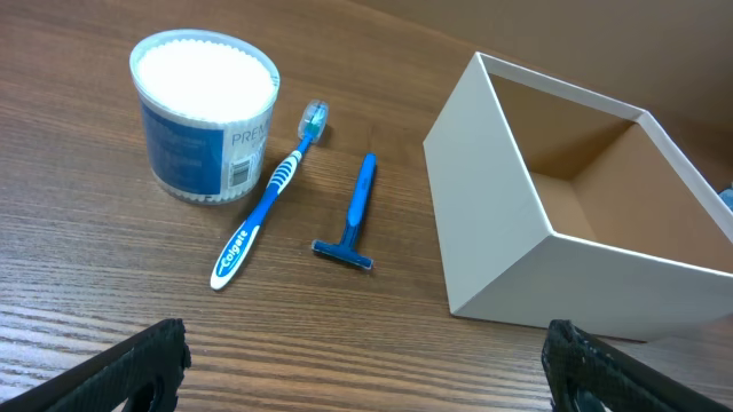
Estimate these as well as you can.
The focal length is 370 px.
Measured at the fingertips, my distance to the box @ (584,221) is 36cm.
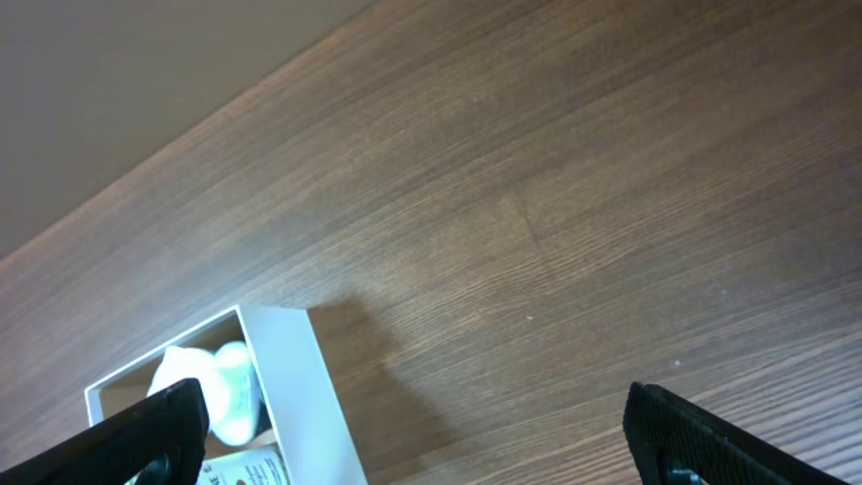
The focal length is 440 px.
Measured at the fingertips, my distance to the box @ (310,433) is 31cm.
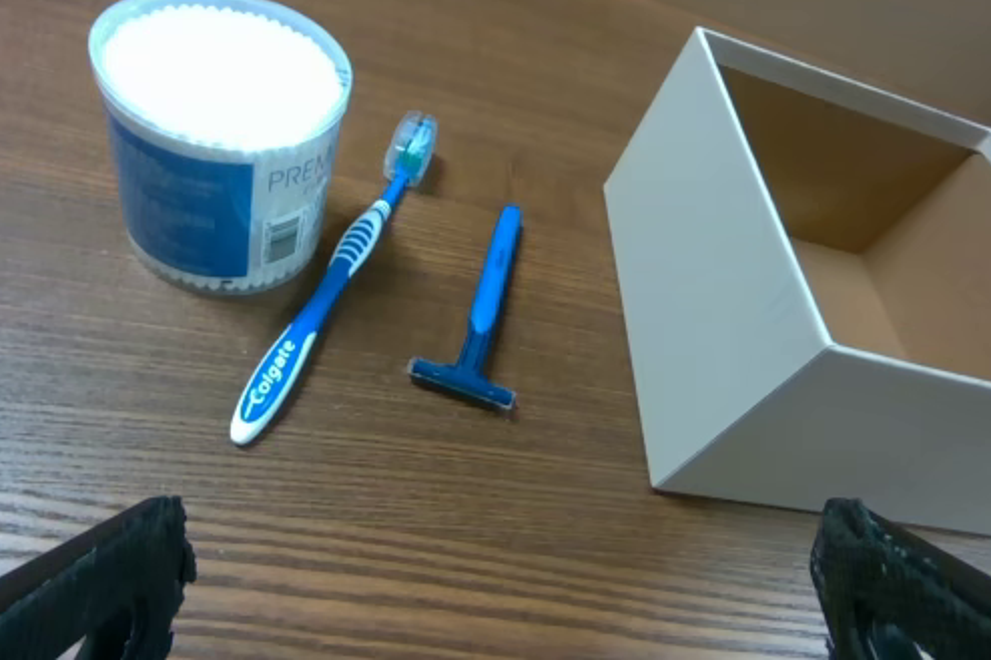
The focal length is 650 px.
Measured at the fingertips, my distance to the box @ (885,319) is 36cm.
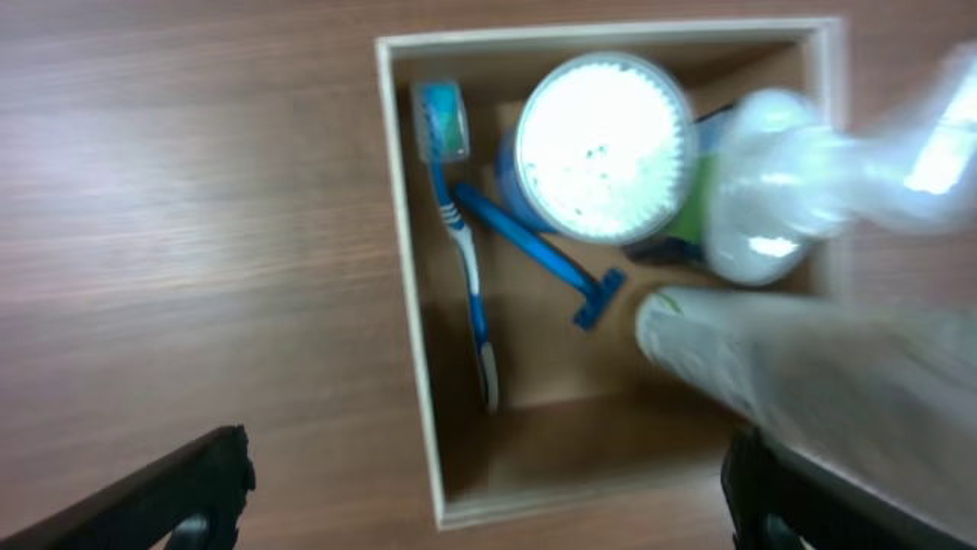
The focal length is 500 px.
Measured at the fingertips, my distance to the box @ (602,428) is 18cm.
